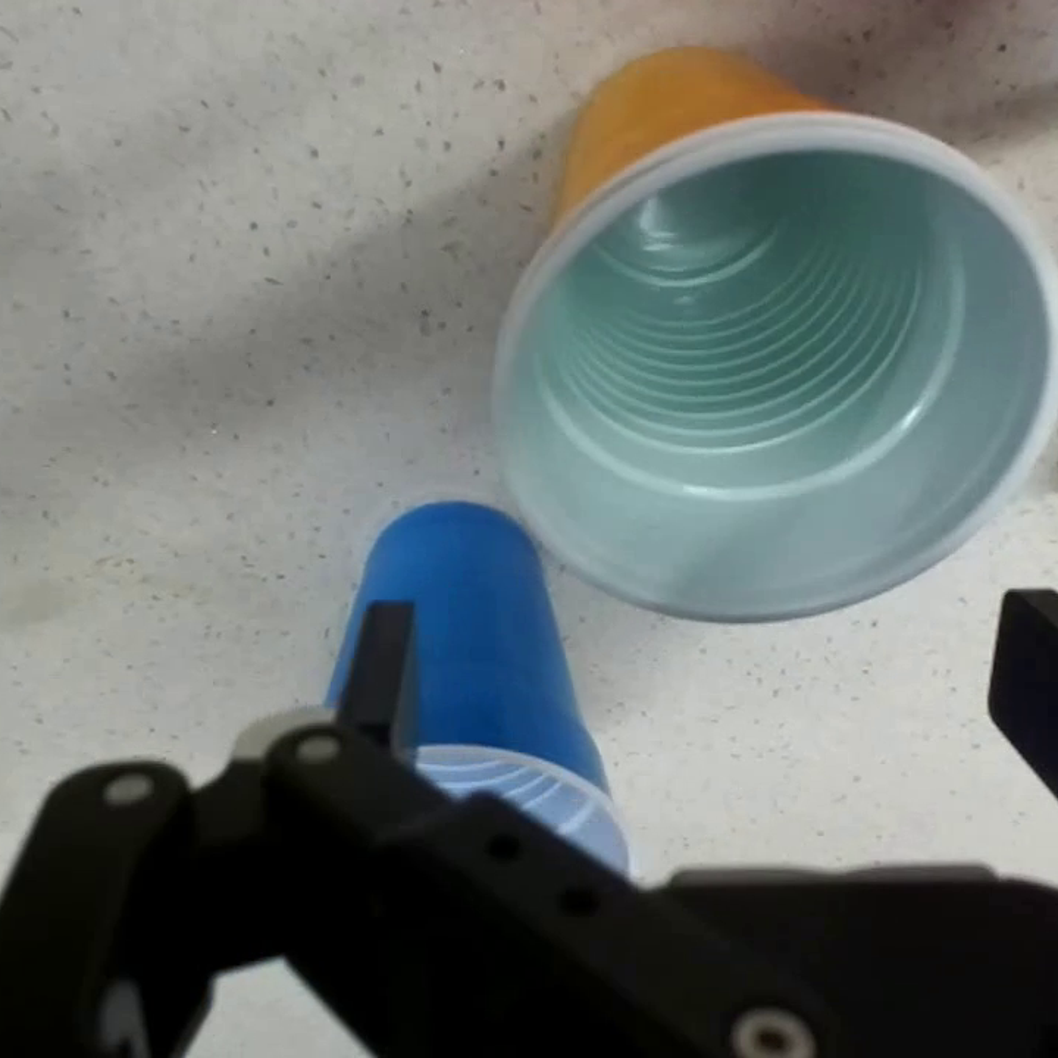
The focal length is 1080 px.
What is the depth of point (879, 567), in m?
0.201
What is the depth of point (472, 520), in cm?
32.2
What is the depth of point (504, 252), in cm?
28.4
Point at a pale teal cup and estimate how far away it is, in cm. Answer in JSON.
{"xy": [758, 369], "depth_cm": 23.9}
